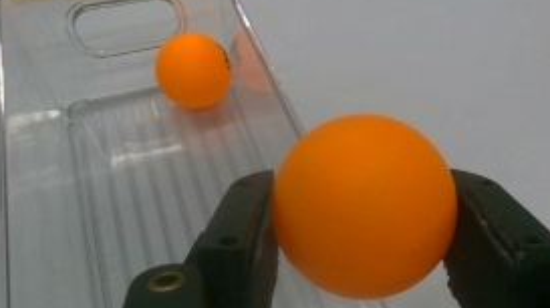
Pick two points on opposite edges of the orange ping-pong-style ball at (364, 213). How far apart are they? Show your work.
Physical size ≈ 3.3 cm
Endpoints: (364, 115), (364, 296)
Apparent size = 296 - 115 = 181 px
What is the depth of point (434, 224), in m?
0.08
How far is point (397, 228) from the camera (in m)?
0.07
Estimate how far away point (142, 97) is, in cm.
25.6
